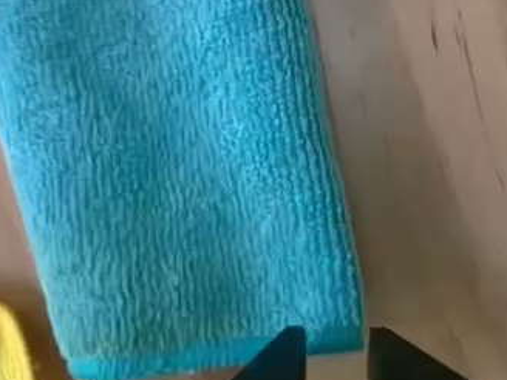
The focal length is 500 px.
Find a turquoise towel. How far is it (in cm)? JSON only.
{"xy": [156, 96], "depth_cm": 12.0}
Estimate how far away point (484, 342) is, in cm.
12.5
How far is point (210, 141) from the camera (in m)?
0.119
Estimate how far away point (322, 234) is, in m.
0.116
